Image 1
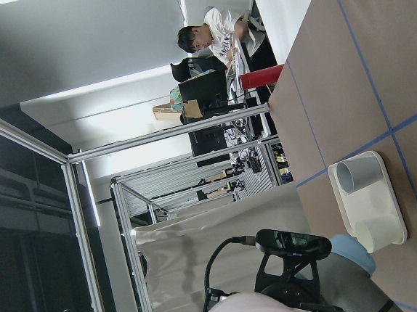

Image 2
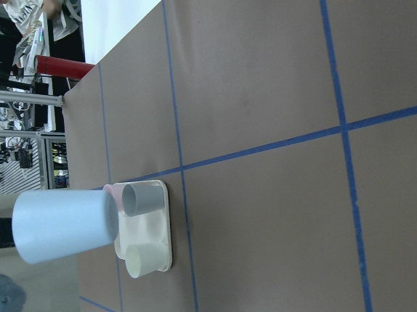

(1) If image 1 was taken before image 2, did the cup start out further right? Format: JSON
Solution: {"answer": "yes"}
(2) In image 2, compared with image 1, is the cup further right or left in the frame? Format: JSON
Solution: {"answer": "left"}
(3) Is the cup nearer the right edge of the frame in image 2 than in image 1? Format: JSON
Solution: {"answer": "no"}
